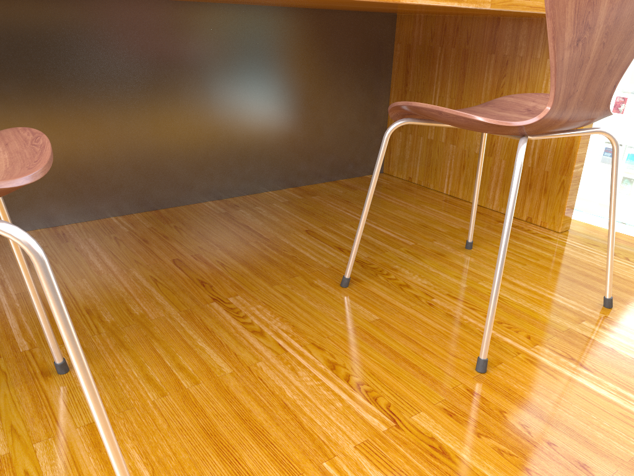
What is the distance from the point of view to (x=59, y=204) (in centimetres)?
141

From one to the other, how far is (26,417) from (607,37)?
1.01m

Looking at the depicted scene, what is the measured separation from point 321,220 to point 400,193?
40 centimetres

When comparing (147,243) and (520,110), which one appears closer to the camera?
(520,110)

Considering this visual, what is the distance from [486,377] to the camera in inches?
34.9

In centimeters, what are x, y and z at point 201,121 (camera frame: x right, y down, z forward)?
(-33, -33, 157)

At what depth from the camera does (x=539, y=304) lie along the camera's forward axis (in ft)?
3.72

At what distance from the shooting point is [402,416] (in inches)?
31.2

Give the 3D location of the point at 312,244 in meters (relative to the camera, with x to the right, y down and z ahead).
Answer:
(-0.01, 0.02, 1.38)

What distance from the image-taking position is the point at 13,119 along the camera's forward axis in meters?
1.29

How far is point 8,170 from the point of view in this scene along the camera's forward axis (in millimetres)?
521

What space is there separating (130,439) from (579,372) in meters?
0.71

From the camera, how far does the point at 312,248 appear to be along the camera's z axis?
136cm

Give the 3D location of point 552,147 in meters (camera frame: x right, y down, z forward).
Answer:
(0.64, -0.25, 1.50)

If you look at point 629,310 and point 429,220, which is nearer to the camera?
point 629,310

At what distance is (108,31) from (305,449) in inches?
44.1

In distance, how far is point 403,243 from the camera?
1412mm

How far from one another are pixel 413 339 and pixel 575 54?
529 mm

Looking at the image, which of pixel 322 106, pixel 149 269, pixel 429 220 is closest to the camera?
pixel 149 269

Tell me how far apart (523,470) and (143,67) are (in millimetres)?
1259

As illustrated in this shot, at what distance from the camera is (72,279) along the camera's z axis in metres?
1.15

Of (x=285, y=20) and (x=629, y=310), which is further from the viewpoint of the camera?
(x=285, y=20)

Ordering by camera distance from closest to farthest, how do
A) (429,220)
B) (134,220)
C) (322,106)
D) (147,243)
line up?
1. (147,243)
2. (134,220)
3. (429,220)
4. (322,106)
